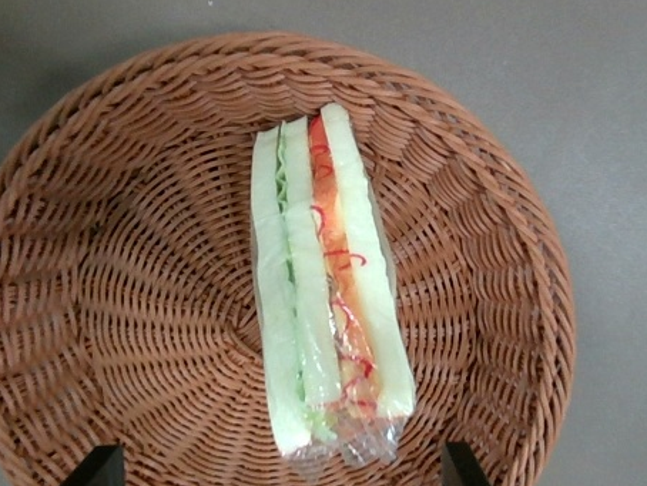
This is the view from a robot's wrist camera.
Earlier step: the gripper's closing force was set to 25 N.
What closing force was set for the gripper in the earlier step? 25 N
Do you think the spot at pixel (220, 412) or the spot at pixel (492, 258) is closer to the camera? spot at pixel (492, 258)
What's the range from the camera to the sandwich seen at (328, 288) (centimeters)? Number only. 20.6
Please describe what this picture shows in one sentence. A sandwich in clear plastic wrapping lies in a round brown woven basket on a grey surface, with two dark gripper tips visible at the bottom edge.
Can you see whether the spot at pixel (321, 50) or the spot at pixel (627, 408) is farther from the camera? spot at pixel (627, 408)
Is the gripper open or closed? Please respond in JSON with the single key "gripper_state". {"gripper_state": "open"}
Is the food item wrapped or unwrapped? It is wrapped.
